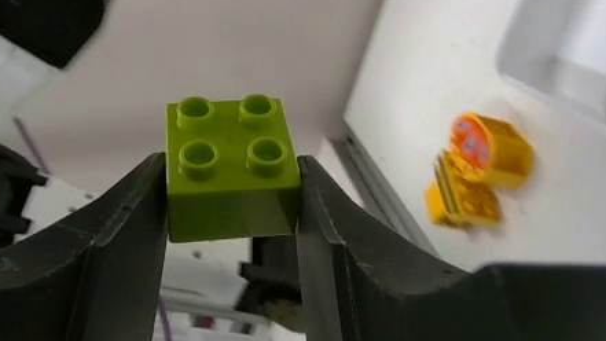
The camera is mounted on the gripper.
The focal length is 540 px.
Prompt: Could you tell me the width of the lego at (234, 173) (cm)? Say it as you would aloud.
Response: three centimetres

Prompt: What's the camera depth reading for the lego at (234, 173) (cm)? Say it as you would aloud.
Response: thirteen centimetres

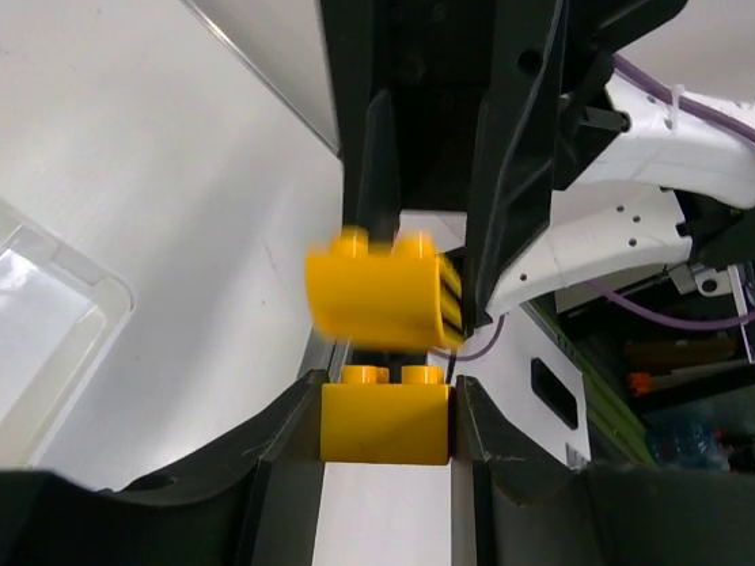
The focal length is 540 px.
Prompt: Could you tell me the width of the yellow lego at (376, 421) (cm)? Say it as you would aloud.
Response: three centimetres

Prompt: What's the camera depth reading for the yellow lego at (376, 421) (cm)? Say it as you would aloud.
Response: thirteen centimetres

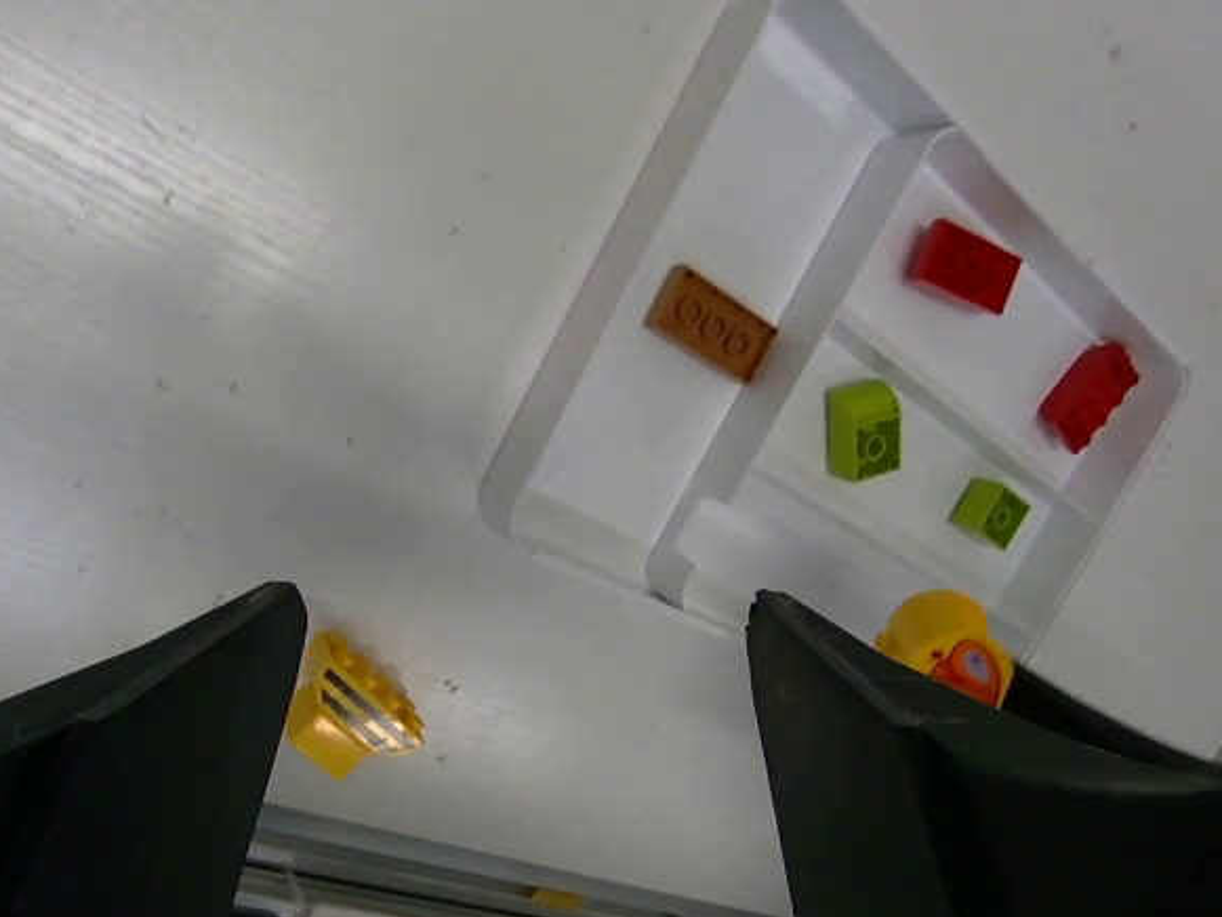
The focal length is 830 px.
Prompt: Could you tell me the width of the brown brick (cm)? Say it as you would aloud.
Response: three centimetres

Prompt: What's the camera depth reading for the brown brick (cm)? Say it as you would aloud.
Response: thirty-nine centimetres

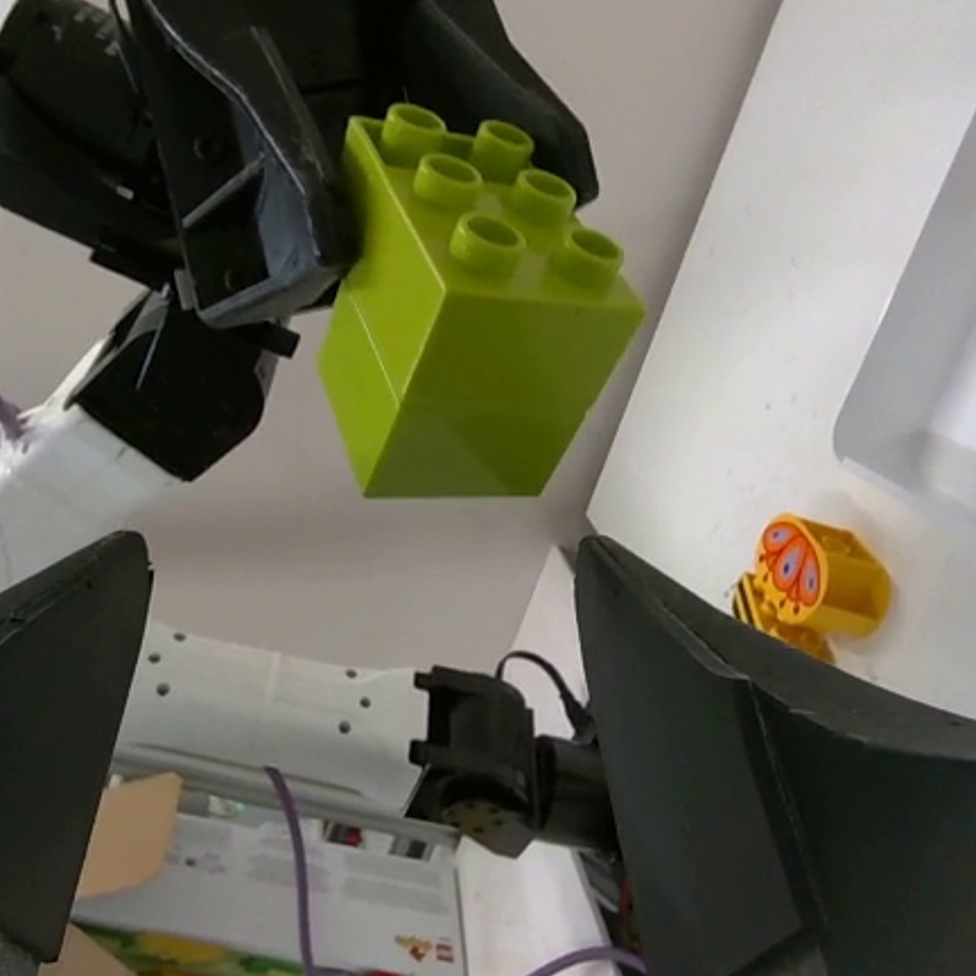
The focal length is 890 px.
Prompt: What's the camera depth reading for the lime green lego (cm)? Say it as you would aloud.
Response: eleven centimetres

